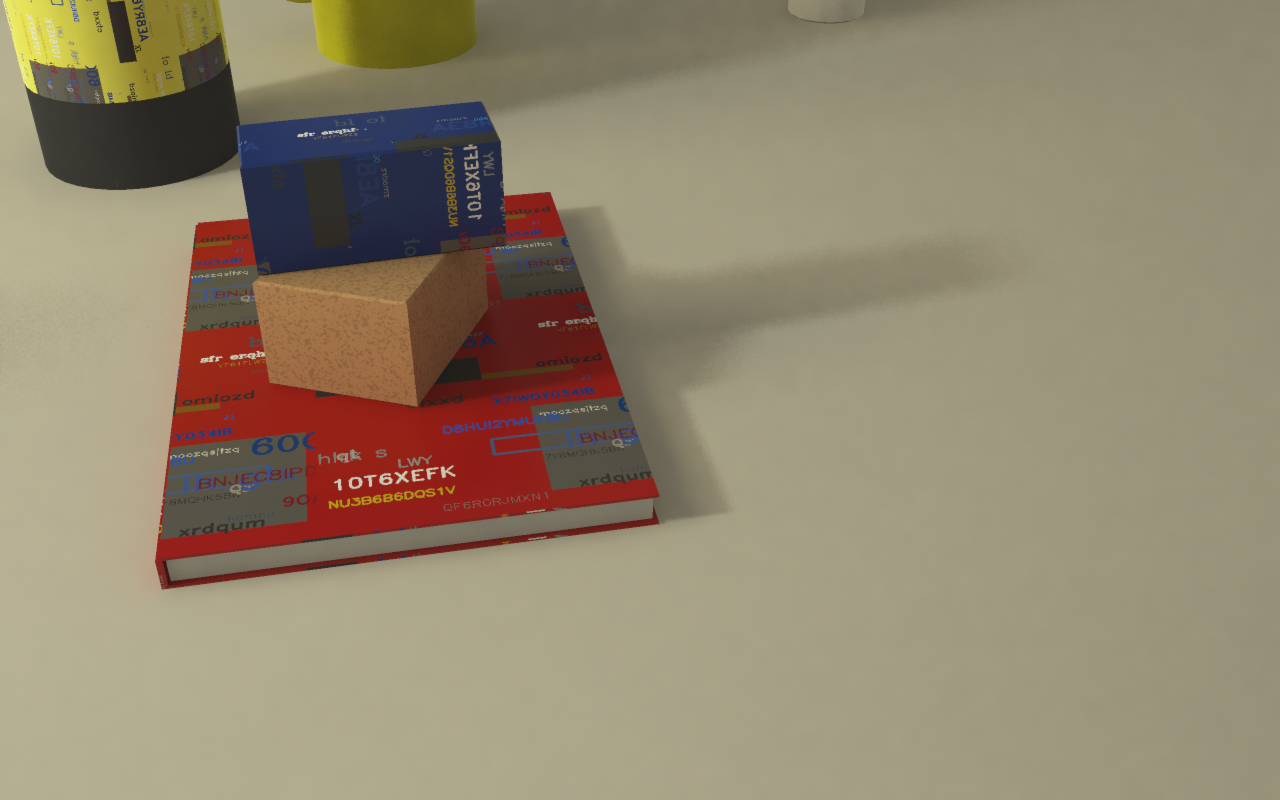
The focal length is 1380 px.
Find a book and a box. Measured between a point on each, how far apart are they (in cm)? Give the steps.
Book: at (388, 467), depth ≈ 42.1 cm
Box: at (372, 186), depth ≈ 43.3 cm
Difference across the image ≈ 8.8 cm
Depth difference = 43.3 − 42.1 = 1.2 cm
Total distance = √(difference across the image² + depth difference²) = √(8.8² + 1.2²) = 8.9 cm
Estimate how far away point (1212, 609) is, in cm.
38.7
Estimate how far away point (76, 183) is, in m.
0.610
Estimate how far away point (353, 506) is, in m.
0.405
